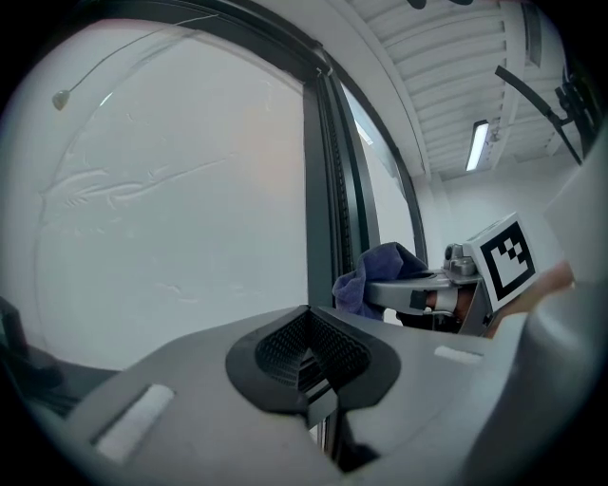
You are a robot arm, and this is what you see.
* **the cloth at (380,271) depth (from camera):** 167 mm
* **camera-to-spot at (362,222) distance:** 231 mm
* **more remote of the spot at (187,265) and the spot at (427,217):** the spot at (427,217)
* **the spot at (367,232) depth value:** 226 mm
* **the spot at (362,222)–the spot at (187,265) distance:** 252 mm
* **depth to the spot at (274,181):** 226 mm
